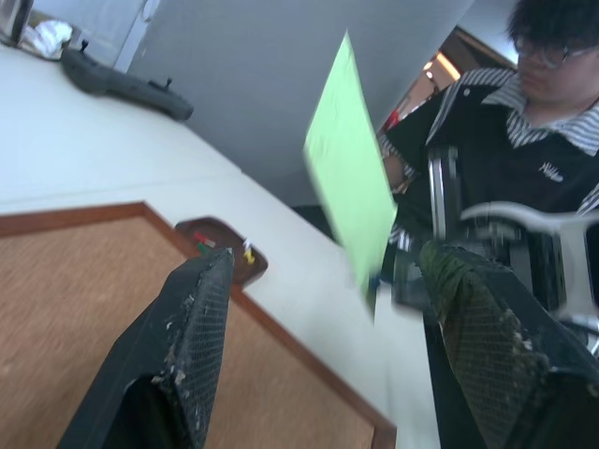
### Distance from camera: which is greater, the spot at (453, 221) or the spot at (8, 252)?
the spot at (8, 252)

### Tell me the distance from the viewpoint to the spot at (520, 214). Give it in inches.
I'd estimate 6.7 inches.

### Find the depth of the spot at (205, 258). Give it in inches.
About 3.5 inches from the camera.

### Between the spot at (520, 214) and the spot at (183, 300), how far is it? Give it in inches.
6.4 inches

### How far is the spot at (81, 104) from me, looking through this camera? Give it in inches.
Roughly 19.2 inches.

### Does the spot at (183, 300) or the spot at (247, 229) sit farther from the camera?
The spot at (247, 229), by depth.

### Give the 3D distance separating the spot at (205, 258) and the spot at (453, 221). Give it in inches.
Roughly 5.4 inches.

